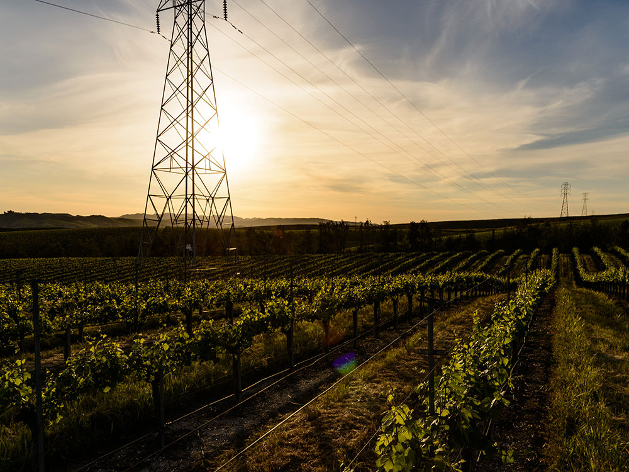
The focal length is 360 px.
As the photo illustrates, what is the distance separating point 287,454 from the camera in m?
6.79

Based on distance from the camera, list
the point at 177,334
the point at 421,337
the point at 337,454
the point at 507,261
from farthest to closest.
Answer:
the point at 507,261 → the point at 421,337 → the point at 177,334 → the point at 337,454

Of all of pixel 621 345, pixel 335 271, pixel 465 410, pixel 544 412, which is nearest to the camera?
pixel 465 410

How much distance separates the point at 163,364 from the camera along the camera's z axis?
802cm

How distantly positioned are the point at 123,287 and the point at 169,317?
14.5ft

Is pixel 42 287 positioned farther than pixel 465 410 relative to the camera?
Yes

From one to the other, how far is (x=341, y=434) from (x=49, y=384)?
577 cm

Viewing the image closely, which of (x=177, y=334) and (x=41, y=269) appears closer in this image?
(x=177, y=334)

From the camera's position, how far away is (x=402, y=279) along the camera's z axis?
22.2 meters

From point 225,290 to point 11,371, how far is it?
13070 millimetres

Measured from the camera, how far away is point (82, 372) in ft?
23.8

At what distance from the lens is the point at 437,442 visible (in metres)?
3.95

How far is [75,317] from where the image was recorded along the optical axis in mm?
13352

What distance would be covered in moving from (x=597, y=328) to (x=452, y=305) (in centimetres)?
1228

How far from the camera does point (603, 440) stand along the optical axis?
593 centimetres

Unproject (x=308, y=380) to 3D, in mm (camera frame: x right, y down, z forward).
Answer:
(-185, 4474, 11086)

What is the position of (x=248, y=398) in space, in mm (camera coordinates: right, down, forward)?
(-1767, 4329, 9523)

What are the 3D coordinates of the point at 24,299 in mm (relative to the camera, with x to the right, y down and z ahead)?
(-13378, 2942, 16484)

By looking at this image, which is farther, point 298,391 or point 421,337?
point 421,337

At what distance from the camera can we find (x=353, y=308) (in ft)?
51.9

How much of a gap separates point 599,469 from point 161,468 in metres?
7.21

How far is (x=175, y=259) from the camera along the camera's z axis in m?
59.2

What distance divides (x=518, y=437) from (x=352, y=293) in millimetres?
9220
